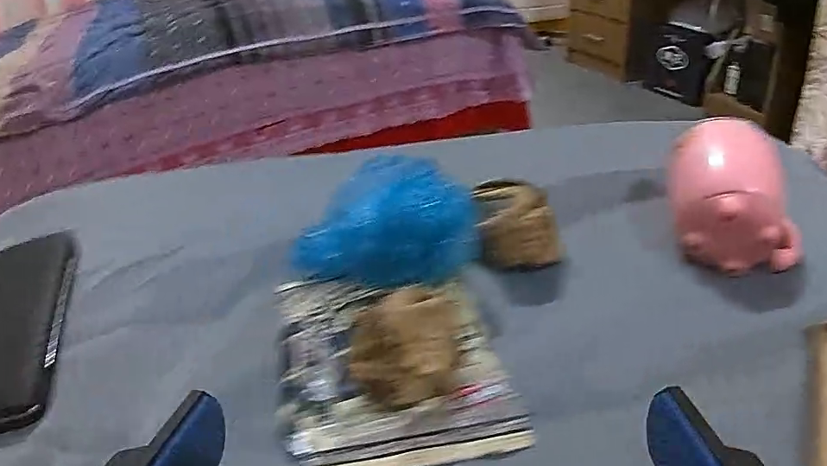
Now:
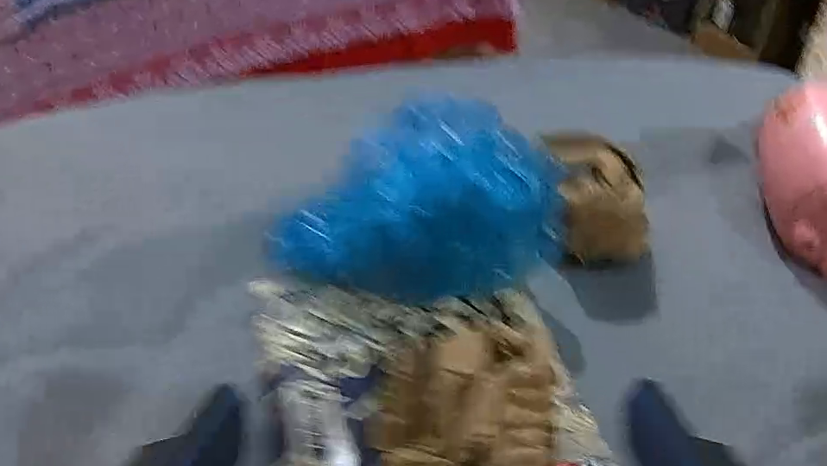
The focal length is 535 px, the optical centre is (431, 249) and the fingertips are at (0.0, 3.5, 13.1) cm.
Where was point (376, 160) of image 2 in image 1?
[347, 195]
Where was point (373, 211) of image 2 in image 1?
[345, 225]
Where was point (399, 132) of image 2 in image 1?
[361, 178]
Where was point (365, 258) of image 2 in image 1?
[343, 258]
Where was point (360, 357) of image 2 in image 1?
[346, 321]
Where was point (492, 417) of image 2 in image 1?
[409, 335]
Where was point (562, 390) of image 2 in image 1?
[480, 343]
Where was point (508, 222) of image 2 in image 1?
[434, 231]
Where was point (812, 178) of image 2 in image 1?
[698, 192]
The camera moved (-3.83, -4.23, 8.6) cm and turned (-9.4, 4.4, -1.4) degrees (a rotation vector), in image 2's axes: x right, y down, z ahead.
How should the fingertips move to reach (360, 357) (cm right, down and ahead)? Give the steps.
In image 1: (346, 321)
Lens distortion: small
Corrected for the turn = (346, 321) rotated by (9.4, -4.4, 1.4) degrees = (303, 231)
Disparity in y = 231 - 357 = -126 px
Pixels from centre = 231 - 249 = -18 px
Depth = (focal length * move down - pixels from centre * move ahead) / disparity = (535 * (-4.23) - (-18) * 8.6) / (-126) = (-2263.05 - (-154.8)) / (-126) = -2108.25 / (-126) = 16.7 cm
Right of the camera = (x - centre x) * depth / focal length = (360 - 431) * 16.7 / 535 = -2.2 cm
Down from the camera = (y - centre y) * depth / focal length = (357 - 249) * 16.7 / 535 = 3.4 cm
Offset = (right, down, depth) - fingertips = (-2.2, 3.4, 16.7) - (0.0, 3.5, 13.1) = (-2.2, -0.1, 3.6) cm
Between the fingers? no
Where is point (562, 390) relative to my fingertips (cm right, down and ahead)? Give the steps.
In image 1: (480, 343)
Lens distortion: small
Corrected for the turn = (480, 343) rotated by (9.4, -4.4, 1.4) degrees = (437, 255)
Disparity in y = 255 - 390 = -135 px
Pixels from centre = 255 - 249 = 6 px
Depth = (focal length * move down - pixels from centre * move ahead) / disparity = (535 * (-4.23) - 6 * 8.6) / (-135) = (-2263.05 - 51.6) / (-135) = -2314.65 / (-135) = 17.1 cm
Right of the camera: about 4.4 cm
Down from the camera: about 4.7 cm
Offset = (right, down, depth) - fingertips = (4.4, 4.7, 17.1) - (0.0, 3.5, 13.1) = (4.4, 1.2, 4.0) cm
Between the fingers? no
